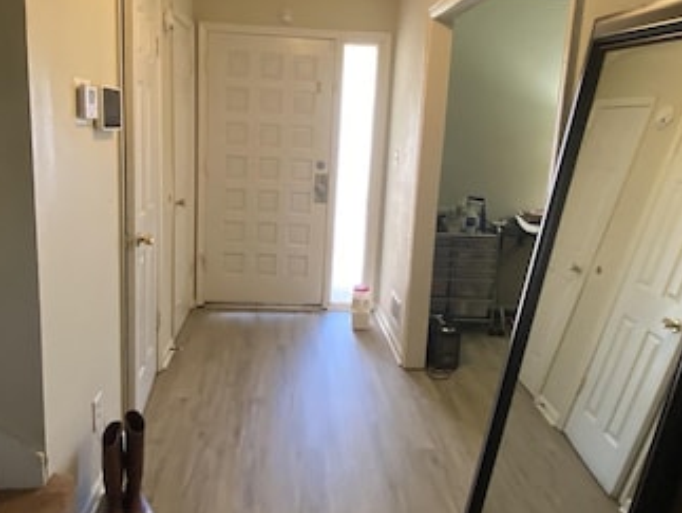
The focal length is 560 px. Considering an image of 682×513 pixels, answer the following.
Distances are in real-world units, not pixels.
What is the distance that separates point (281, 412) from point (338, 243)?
254 centimetres

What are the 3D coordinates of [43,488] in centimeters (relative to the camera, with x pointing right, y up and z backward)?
(-88, -67, -168)

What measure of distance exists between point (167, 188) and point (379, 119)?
1642mm

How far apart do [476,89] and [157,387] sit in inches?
118

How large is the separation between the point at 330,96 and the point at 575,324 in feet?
9.88

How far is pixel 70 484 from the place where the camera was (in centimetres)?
174

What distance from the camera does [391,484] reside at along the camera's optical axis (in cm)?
243

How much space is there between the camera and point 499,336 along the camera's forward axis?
4.09 metres

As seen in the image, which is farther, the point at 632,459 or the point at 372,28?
the point at 372,28

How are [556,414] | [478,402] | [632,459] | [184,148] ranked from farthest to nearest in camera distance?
[184,148] → [478,402] → [556,414] → [632,459]

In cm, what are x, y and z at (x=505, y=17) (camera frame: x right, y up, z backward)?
(120, 177, -403)

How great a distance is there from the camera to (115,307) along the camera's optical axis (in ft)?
7.48

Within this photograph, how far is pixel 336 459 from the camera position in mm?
2565

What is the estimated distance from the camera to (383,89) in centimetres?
405

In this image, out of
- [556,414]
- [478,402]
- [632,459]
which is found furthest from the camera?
[478,402]

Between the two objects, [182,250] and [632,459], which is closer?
[632,459]

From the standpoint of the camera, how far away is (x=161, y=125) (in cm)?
300

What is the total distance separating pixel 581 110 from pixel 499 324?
116 inches

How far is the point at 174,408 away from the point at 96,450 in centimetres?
78

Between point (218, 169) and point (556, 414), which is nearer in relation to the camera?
point (556, 414)

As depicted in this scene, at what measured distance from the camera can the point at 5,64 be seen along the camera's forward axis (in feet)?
4.51

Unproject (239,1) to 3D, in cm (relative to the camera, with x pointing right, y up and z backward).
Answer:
(-72, 181, -380)

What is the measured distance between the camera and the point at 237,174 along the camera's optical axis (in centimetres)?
412
